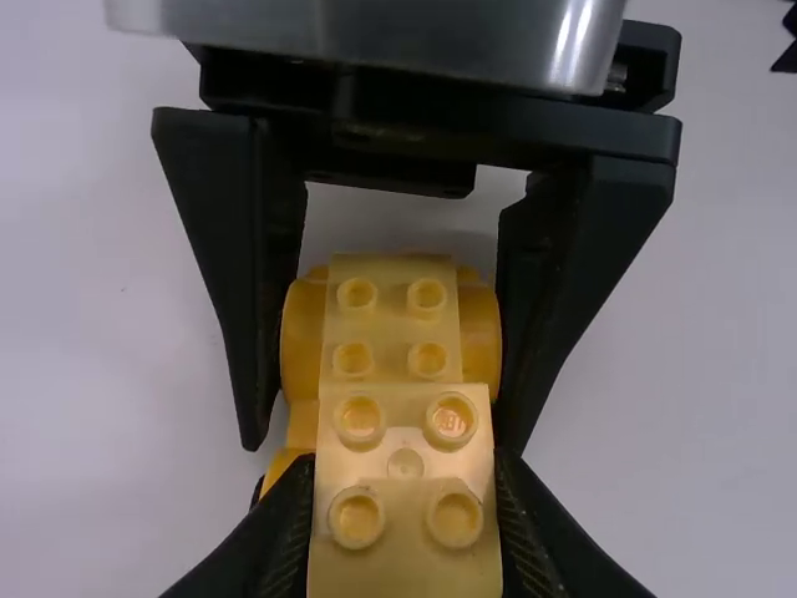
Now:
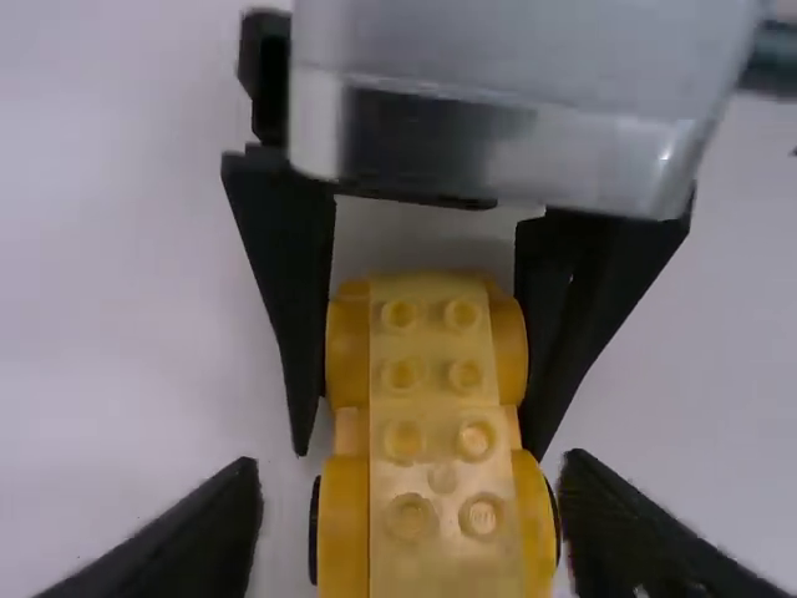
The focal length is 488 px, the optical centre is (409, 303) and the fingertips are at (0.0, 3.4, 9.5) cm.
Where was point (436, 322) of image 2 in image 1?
[397, 303]
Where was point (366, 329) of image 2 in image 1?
[321, 310]
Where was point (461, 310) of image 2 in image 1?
[425, 291]
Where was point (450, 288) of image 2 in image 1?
[415, 269]
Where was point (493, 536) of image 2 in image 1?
[465, 551]
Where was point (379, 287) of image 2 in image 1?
[338, 266]
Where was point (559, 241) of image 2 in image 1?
[537, 220]
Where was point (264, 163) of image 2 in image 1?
[205, 121]
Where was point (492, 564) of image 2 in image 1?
[461, 589]
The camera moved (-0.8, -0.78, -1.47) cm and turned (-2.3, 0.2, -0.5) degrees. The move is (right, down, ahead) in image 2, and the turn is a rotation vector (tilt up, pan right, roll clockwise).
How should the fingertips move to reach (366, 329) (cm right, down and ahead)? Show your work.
Match in image 1: (321, 310)
Lens distortion: small
Corrected for the turn = (321, 310) rotated by (2.3, -0.2, 0.5) degrees = (319, 290)
Disparity in x = 319 − 366 = -47 px
Pixels from centre = 319 − 409 = -90 px
Depth = (focal length × move right − pixels from centre × move ahead) / disparity = (488 × (-0.8) − (-90) × (-1.47)) / (-47) = (-390.4 − 132.3) / (-47) = -522.7 / (-47) = 11.1 cm
Right of the camera = (x − centre x) × depth / focal length = (366 − 409) × 11.1 / 488 = -1.0 cm
Down from the camera = (y − centre y) × depth / focal length = (329 − 303) × 11.1 / 488 = 0.6 cm
Offset = (right, down, depth) − fingertips = (-1.0, 0.6, 11.1) − (0.0, 3.4, 9.5) = (-1.0, -2.8, 1.6) cm
If I closed now, would that point be between the fingertips? no
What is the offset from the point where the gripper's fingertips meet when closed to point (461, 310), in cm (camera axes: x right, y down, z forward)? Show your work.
Match in image 1: (425, 291)
Lens distortion: small
Corrected for the turn = (425, 291) rotated by (2.3, -0.2, 0.5) degrees = (424, 272)
Disparity in y = 272 − 310 = -38 px
Pixels from centre = 272 − 303 = -31 px
Depth = (focal length × move down − pixels from centre × move ahead) / disparity = (488 × (-0.78) − (-31) × (-1.47)) / (-38) = (-380.64 − 45.57) / (-38) = -426.21 / (-38) = 11.2 cm
Right of the camera = (x − centre x) × depth / focal length = (461 − 409) × 11.2 / 488 = 1.2 cm
Down from the camera = (y − centre y) × depth / focal length = (310 − 303) × 11.2 / 488 = 0.2 cm
Offset = (right, down, depth) − fingertips = (1.2, 0.2, 11.2) − (0.0, 3.4, 9.5) = (1.2, -3.2, 1.7) cm
If I closed now, would that point be between the fingertips? no
